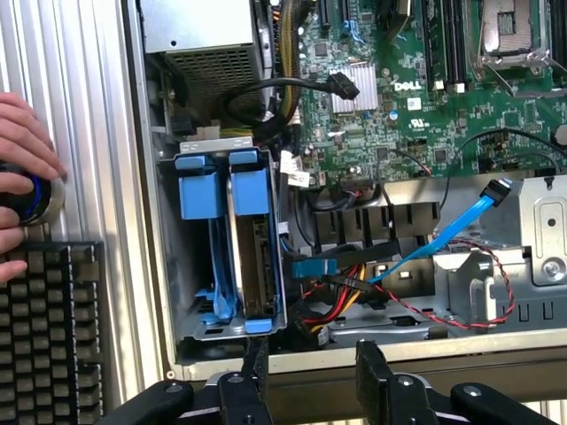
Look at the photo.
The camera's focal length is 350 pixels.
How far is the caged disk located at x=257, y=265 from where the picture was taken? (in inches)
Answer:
8.6 inches
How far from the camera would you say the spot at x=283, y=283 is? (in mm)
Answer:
221 millimetres
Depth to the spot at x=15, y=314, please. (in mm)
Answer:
340 millimetres
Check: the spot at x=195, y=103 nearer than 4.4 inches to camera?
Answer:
nope
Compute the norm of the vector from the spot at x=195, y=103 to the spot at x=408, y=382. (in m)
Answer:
0.234 metres
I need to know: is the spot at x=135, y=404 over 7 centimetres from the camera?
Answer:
yep
